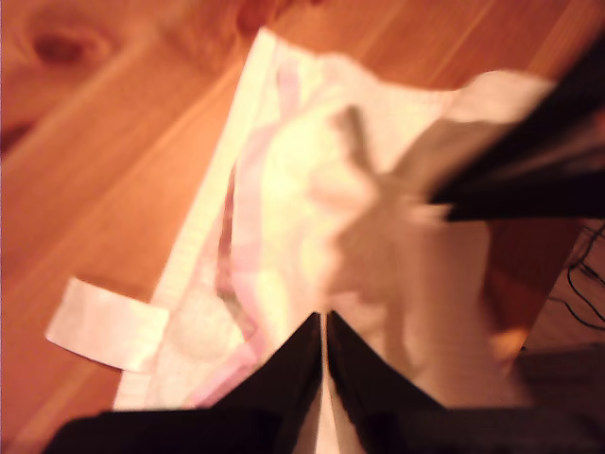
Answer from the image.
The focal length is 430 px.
the tea towel seen at 312,189 / the surface at 398,290 distance: 2.9 inches.
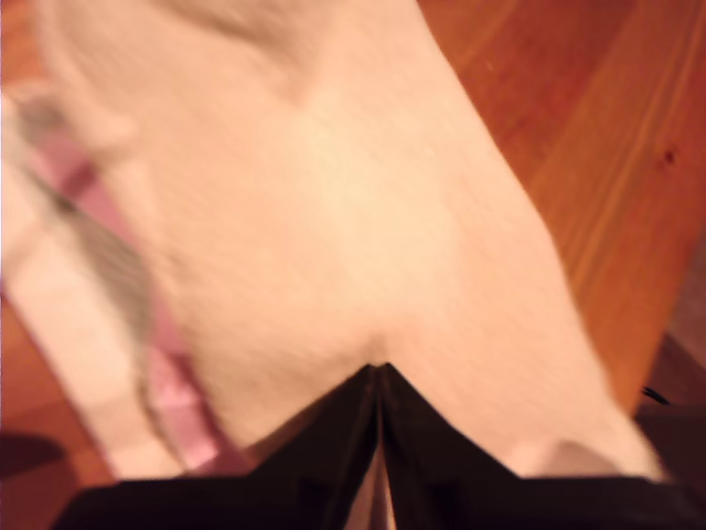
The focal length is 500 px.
the tea towel seen at 331,221 / the surface at 57,236 distance: 2.5 inches.
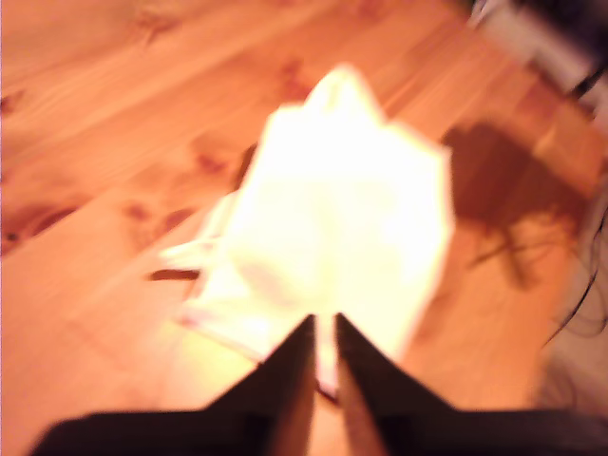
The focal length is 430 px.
the surface at 168,324 / the surface at 221,17 distance: 10.2 inches.
